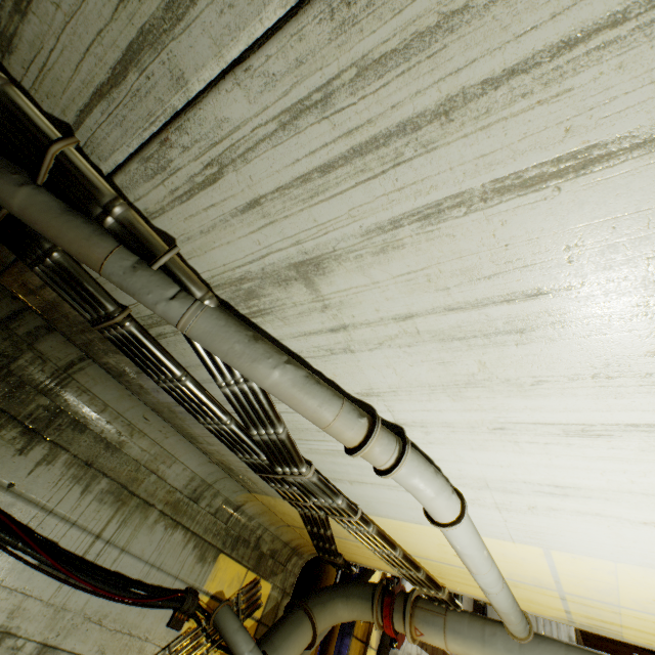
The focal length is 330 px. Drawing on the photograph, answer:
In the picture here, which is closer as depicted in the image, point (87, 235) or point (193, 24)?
point (193, 24)

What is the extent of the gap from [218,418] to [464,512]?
6.84 feet

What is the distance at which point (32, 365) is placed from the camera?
3203 millimetres

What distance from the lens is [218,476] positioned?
4.46m

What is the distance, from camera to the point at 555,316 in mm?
1312

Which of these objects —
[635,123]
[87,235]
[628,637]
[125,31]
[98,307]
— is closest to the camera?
[635,123]

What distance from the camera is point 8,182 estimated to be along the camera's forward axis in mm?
1546

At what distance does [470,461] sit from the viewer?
221 cm

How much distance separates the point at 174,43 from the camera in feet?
3.66

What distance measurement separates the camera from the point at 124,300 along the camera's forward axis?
2338 mm

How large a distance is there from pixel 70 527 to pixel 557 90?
4.79 m

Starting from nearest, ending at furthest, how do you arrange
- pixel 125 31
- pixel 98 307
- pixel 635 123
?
pixel 635 123 < pixel 125 31 < pixel 98 307

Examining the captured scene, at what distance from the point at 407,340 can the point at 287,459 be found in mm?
1848

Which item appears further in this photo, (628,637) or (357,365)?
(628,637)

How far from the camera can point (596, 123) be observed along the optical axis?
895 mm

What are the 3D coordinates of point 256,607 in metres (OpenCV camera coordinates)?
(-1.05, 4.13, 4.83)

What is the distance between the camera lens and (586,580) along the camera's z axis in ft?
9.33

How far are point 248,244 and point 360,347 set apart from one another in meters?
0.80

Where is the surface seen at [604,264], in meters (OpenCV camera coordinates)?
(0.95, -0.22, 1.12)

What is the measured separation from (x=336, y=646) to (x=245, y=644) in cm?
402

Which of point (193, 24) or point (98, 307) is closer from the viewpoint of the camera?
point (193, 24)

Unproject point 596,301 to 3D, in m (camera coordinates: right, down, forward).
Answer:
(1.00, -0.10, 1.22)

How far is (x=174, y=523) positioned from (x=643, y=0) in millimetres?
5352
